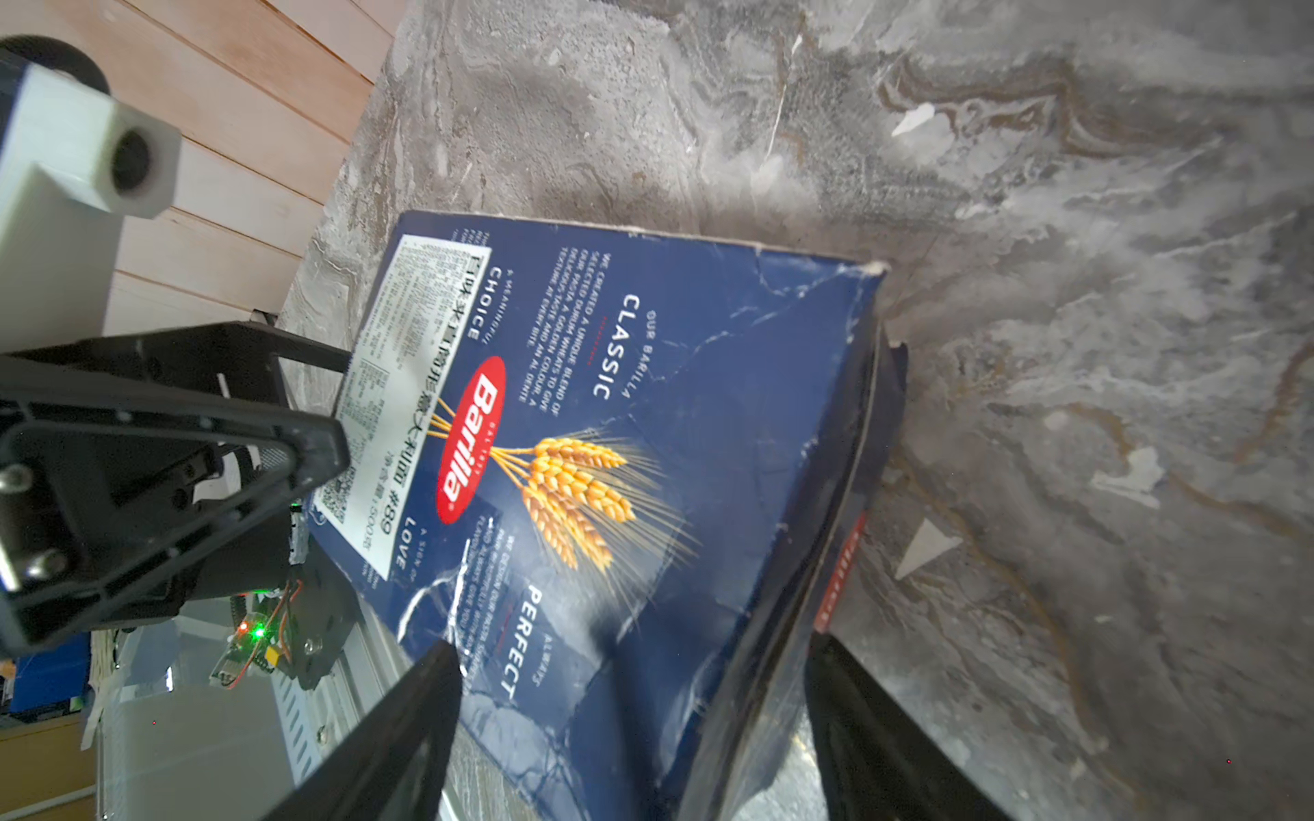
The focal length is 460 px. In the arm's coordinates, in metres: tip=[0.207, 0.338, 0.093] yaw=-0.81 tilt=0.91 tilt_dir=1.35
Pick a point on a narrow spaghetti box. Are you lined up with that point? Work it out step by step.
Narrow spaghetti box: at (623, 406)
Where the gripper would land if it went straight down: (631, 659)
Gap right in the picture ≈ -0.004 m
Gap up in the picture ≈ 0.054 m
Picture right, in the arm's axes = (cos(yaw), sin(yaw)) = (cos(-0.81), sin(-0.81)) = (0.689, -0.724)
Picture up, in the arm's axes = (-sin(yaw), cos(yaw)) = (0.724, 0.689)
Move = gap right · picture right + gap up · picture up = -0.004 · (0.689, -0.724) + 0.054 · (0.724, 0.689) = (0.036, 0.040) m
Goal = tip + move = (0.207, 0.338) + (0.036, 0.040) = (0.243, 0.378) m
Length of the move = √(0.036² + 0.040²) = 0.054 m
Lined up (within 0.02 m)? 0.054 ≥ 0.02, so no
